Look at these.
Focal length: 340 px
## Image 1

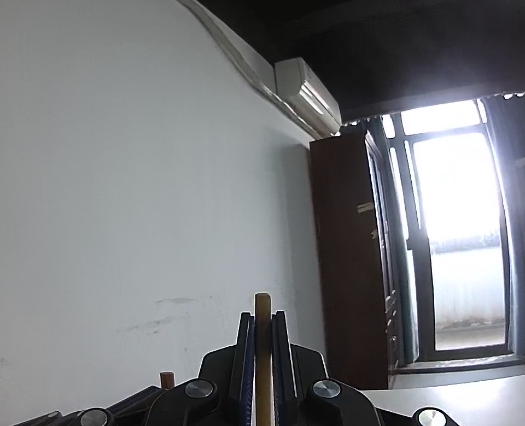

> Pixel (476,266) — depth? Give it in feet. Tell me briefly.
Roughly 8.8 ft.
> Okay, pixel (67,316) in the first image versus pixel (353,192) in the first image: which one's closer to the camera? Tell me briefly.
Pretty sure it's pixel (67,316) in the first image.
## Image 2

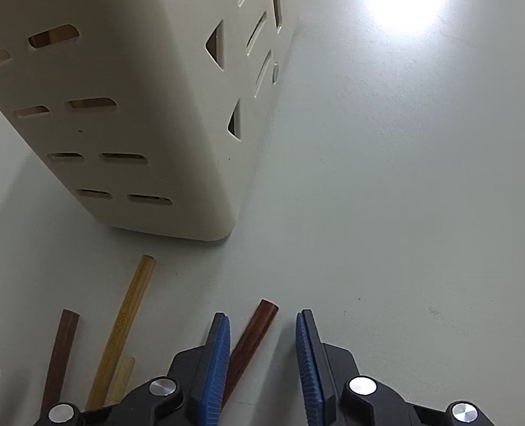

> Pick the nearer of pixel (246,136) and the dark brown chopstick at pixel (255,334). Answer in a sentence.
The nearer one is the dark brown chopstick at pixel (255,334).
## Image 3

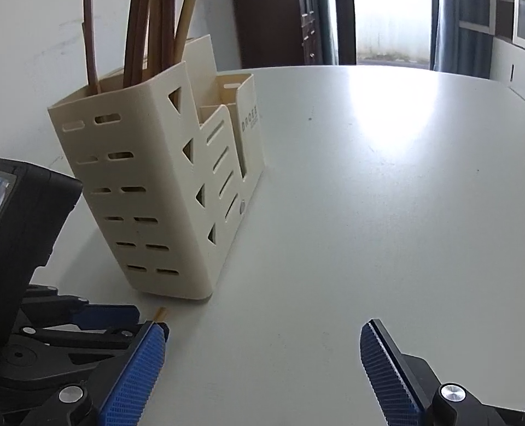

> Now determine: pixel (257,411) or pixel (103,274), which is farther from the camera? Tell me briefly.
Probably pixel (103,274).
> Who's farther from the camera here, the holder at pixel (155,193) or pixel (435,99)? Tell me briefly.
I think pixel (435,99).
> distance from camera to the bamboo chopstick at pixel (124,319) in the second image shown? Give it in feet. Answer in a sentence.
The camera is 0.4 ft from the bamboo chopstick at pixel (124,319) in the second image shown.
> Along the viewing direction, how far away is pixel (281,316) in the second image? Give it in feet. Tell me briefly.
Pixel (281,316) in the second image sits about 0.4 ft away.
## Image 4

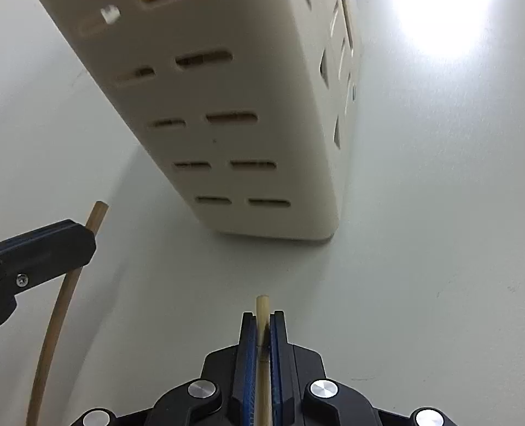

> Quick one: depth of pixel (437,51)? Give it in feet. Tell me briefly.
The depth is 0.7 ft.
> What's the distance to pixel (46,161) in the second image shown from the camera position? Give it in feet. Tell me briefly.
Roughly 0.4 ft from the viewpoint.
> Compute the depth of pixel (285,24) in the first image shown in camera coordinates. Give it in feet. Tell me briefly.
It's about 7.4 ft away.
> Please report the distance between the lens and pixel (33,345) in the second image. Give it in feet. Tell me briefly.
It's 0.4 ft away.
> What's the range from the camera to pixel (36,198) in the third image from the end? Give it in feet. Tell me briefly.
0.6 ft.
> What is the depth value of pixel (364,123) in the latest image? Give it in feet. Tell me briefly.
Somewhere near 0.6 ft.
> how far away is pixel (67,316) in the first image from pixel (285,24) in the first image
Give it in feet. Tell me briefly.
Approximately 7.8 ft.
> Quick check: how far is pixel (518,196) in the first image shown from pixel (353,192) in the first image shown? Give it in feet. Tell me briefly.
Straight line: 5.3 ft.
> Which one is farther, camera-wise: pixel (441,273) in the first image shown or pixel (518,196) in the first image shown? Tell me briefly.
Pixel (441,273) in the first image shown.
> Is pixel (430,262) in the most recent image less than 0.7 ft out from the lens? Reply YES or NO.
YES
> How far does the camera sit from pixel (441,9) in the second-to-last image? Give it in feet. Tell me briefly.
I'd estimate 7.3 ft.
